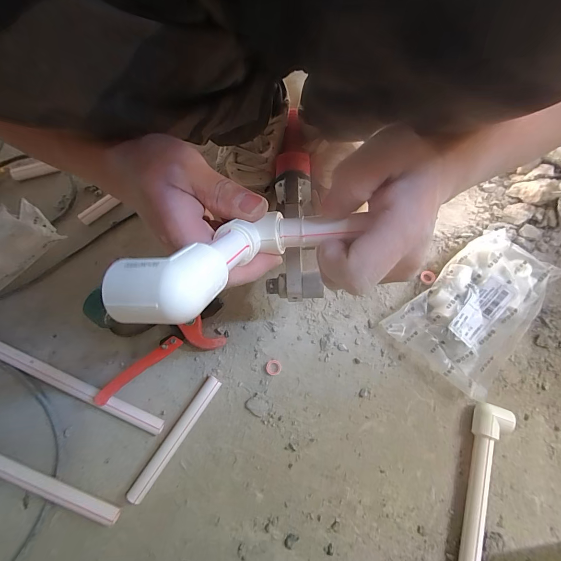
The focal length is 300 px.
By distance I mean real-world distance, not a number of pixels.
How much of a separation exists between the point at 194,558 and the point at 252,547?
2.82 inches

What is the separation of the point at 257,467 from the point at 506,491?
0.312 meters

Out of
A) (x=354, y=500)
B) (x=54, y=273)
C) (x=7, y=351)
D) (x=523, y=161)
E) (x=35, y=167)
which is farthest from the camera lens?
(x=35, y=167)

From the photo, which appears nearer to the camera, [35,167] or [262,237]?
[262,237]

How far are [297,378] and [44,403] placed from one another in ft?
1.160

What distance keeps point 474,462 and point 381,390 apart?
132mm

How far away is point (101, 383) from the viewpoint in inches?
16.93

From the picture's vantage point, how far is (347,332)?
0.456m

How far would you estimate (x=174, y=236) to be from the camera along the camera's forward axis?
0.193 meters

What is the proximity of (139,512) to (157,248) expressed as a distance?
362 mm

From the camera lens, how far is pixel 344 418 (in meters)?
0.414

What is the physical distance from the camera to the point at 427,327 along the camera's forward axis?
1.380 ft

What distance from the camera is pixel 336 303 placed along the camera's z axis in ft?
1.558

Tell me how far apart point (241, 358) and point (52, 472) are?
28.3 cm

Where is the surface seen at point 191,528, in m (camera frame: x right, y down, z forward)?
(-0.112, 0.310, 0.380)

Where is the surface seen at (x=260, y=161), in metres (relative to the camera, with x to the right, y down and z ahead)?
(-0.031, -0.178, 0.456)

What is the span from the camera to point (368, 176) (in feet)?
0.553

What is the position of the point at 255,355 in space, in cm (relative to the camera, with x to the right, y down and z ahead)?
(-3.7, 11.0, 44.4)

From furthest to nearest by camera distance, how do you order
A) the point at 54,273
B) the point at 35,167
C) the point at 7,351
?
the point at 35,167
the point at 54,273
the point at 7,351

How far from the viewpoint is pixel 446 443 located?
0.399m

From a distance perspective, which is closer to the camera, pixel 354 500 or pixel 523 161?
pixel 523 161

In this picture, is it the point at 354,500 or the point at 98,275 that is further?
the point at 98,275

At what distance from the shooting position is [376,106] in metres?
0.219
